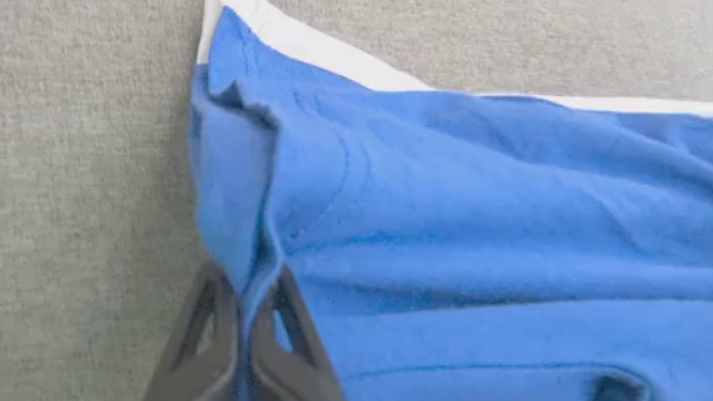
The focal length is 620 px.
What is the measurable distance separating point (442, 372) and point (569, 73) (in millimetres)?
202

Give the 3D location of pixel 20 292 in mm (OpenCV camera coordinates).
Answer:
(-82, 22, 136)

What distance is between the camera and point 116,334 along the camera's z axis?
14.7 cm

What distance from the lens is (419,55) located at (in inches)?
9.91

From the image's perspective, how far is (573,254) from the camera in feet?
0.652

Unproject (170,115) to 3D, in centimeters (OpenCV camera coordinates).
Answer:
(-5.5, -2.6, 17.7)

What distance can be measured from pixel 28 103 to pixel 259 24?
81mm

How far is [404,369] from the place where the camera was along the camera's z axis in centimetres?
14.5

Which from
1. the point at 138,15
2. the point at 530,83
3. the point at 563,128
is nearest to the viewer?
the point at 138,15

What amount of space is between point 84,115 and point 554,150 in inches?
5.91

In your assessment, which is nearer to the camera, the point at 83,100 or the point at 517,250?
the point at 83,100

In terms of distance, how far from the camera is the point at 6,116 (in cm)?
14.8

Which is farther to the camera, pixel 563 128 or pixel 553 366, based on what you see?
pixel 563 128

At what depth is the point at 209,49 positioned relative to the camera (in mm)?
187

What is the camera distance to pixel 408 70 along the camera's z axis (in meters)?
0.245

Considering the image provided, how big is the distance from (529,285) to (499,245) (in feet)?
0.045

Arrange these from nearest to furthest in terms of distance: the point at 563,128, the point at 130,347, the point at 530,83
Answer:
1. the point at 130,347
2. the point at 563,128
3. the point at 530,83

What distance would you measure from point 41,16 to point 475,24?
18.3 cm

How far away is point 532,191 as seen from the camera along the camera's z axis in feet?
0.629

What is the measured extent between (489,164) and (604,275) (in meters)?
0.048

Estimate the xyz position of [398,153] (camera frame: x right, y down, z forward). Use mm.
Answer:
(10, -13, 173)

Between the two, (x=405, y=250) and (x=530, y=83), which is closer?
(x=405, y=250)

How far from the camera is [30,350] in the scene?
13.3 cm
